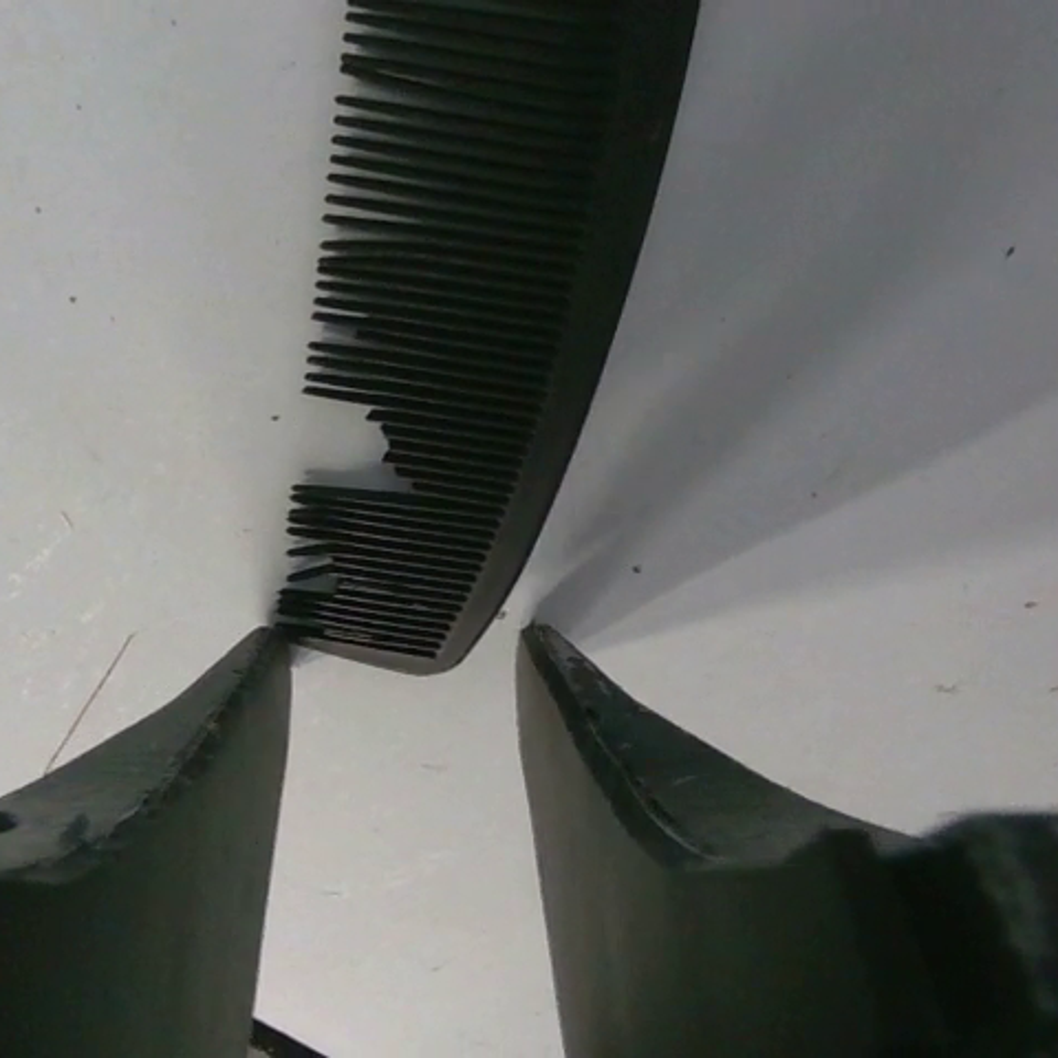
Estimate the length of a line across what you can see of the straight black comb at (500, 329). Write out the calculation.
Physical size ≈ 3.6 cm
Opposite edges: (316, 308), (609, 343)
Size in pixels = √((609 - 316)² + (343 - 308)²) = 295 px
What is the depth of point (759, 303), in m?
0.115
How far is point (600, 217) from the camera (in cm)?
10.7
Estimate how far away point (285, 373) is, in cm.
12.1
